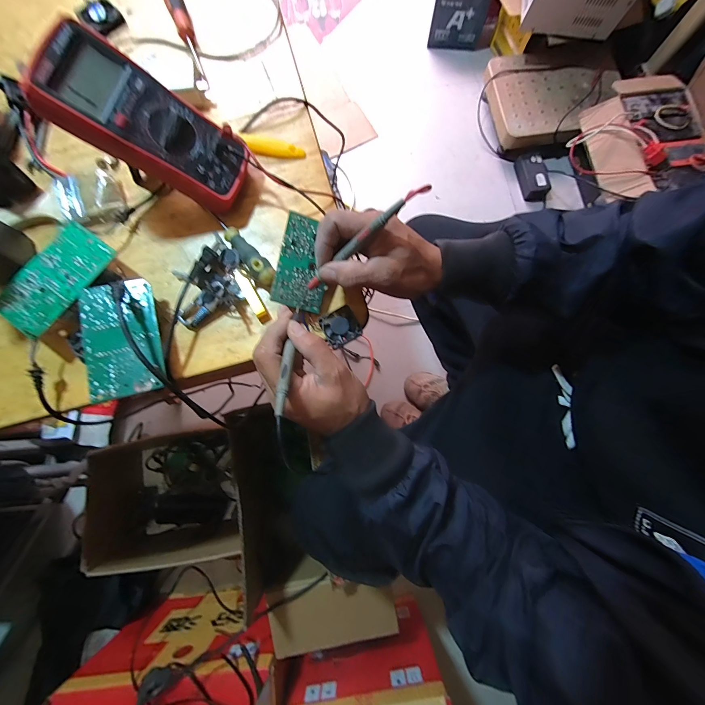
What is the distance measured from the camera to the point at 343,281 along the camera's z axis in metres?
0.278

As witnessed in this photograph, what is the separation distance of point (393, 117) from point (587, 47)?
23.23 inches

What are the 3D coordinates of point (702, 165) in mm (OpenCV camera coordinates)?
(886, -474, 764)

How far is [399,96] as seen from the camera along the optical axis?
1.055 meters

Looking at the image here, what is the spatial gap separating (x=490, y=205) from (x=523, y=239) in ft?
2.730

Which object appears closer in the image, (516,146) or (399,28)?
(516,146)

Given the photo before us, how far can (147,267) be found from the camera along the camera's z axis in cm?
36.5

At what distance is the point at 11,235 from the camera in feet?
1.149

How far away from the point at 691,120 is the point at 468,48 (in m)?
0.736

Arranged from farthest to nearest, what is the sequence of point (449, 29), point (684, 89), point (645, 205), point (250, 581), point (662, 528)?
1. point (449, 29)
2. point (684, 89)
3. point (250, 581)
4. point (645, 205)
5. point (662, 528)

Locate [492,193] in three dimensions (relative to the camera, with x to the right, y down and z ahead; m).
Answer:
(0.457, -0.520, 0.988)

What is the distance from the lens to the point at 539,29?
0.871 meters

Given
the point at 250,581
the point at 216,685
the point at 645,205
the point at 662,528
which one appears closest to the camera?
the point at 662,528

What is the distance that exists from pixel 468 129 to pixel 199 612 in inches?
62.48

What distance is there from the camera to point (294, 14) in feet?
3.681

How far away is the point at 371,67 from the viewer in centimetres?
107.1

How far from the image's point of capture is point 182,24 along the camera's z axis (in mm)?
419

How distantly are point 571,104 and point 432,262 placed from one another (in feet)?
3.657

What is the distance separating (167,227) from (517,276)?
40.6 cm

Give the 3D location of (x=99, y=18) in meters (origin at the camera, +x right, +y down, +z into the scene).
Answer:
(-0.356, -0.470, 0.425)

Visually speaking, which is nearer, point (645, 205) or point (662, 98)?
point (645, 205)

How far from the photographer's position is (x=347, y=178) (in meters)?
1.003

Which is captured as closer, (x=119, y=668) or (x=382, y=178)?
(x=119, y=668)
